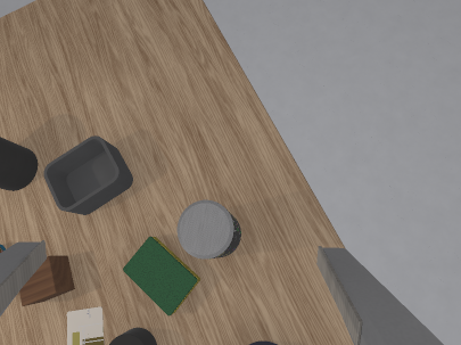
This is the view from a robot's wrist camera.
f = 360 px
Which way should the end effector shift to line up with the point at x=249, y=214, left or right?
right
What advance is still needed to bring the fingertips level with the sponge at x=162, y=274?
333 mm
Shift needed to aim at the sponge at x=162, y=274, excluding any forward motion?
64 mm left, 231 mm down
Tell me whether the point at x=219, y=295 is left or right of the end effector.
right
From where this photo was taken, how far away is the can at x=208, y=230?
403 mm
